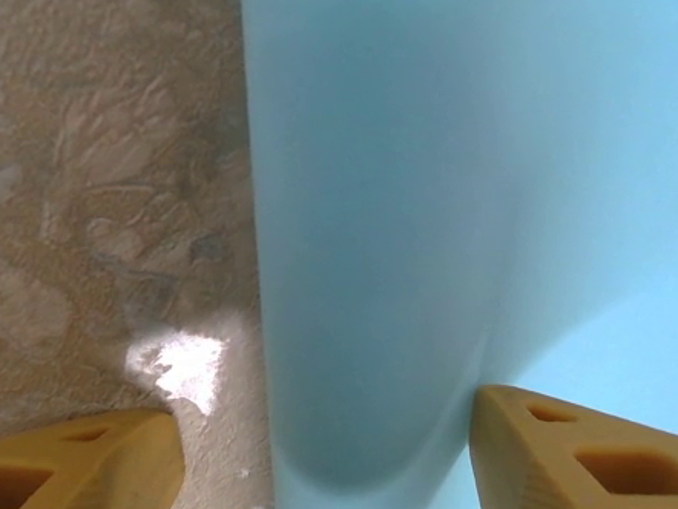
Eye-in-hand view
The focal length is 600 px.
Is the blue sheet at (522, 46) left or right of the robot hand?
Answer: Right
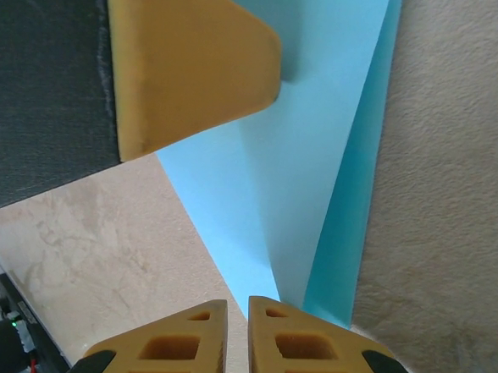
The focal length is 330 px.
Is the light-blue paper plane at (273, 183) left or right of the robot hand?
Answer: Right
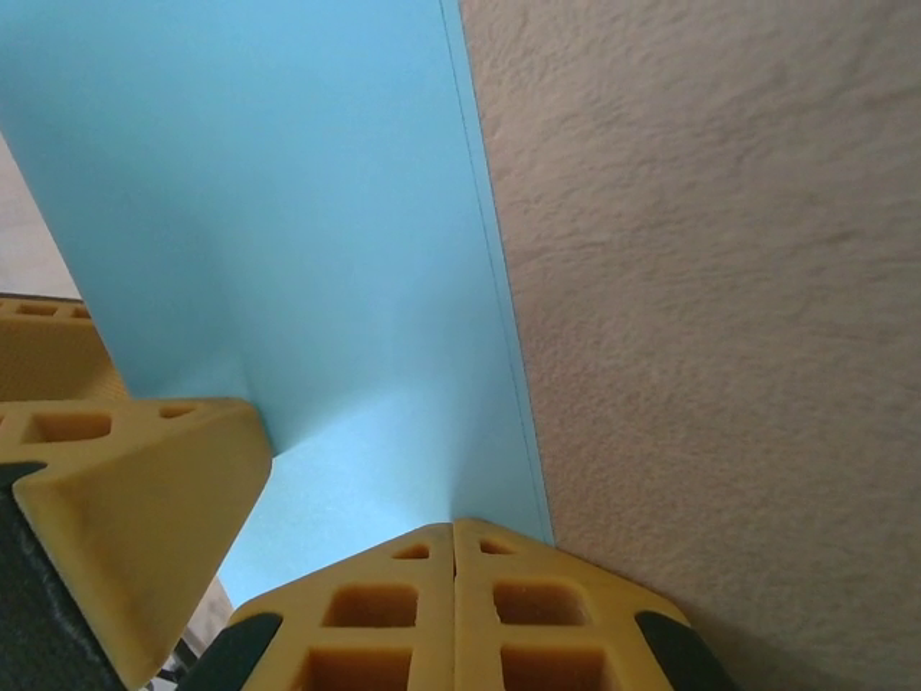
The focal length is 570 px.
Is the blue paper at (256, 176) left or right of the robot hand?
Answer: Left
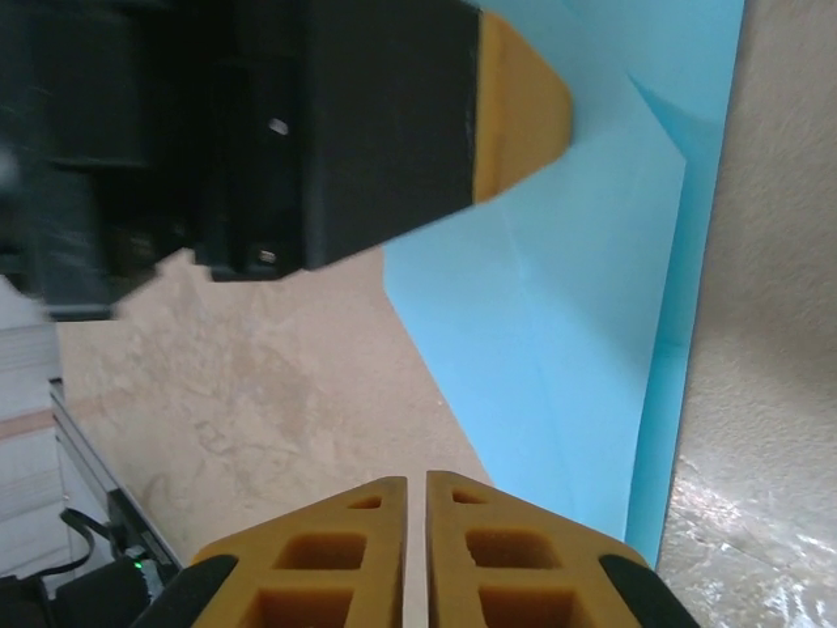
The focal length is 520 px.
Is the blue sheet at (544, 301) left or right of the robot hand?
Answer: Right
